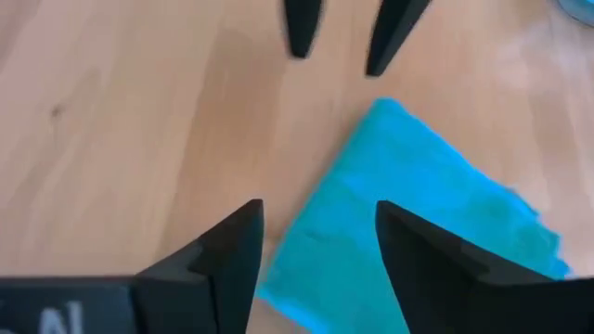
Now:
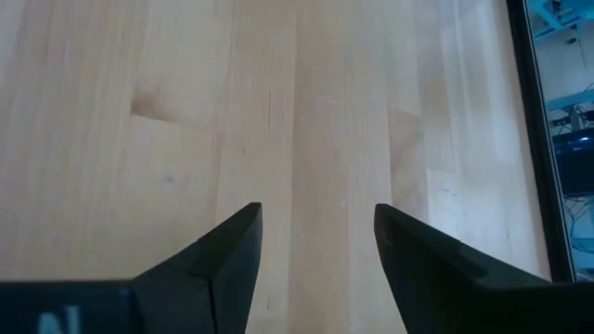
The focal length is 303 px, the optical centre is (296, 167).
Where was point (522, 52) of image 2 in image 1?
out of view
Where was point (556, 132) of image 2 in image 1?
out of view
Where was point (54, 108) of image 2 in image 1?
hidden
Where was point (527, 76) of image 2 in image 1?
out of view
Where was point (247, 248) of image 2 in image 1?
on the gripper
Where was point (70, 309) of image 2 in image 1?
on the gripper
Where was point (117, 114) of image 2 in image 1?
hidden
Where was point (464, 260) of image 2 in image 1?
on the gripper
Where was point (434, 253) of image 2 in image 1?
on the gripper
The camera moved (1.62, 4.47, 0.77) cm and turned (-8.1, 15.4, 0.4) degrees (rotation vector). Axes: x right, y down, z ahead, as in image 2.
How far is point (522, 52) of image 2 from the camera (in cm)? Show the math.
Same point in image 1: out of view, so can't triangulate
Estimated depth ≈ 44.4 cm
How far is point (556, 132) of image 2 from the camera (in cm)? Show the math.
Same point in image 1: out of view, so can't triangulate
Estimated depth ≈ 251.7 cm
